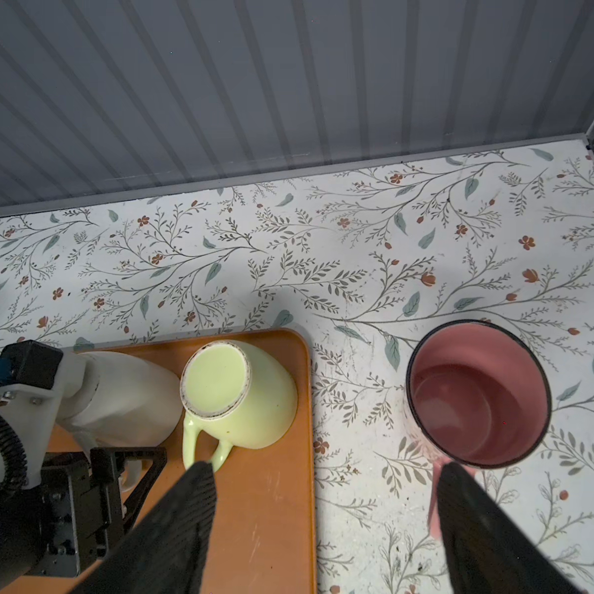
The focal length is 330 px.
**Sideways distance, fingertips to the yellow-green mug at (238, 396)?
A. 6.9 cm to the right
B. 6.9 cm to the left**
B

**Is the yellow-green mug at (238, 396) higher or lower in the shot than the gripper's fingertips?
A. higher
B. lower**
A

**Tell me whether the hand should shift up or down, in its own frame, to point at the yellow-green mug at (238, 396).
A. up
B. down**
B

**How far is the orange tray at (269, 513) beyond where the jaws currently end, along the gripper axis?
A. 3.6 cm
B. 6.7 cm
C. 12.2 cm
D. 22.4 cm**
C

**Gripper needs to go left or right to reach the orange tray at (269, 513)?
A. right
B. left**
B

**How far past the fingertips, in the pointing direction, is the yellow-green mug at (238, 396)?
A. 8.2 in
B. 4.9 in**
B

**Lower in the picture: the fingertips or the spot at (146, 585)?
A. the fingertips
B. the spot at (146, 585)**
B

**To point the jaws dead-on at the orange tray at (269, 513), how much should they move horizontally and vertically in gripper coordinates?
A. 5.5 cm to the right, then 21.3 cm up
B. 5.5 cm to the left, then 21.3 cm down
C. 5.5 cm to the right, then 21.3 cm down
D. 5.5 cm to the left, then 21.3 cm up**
B

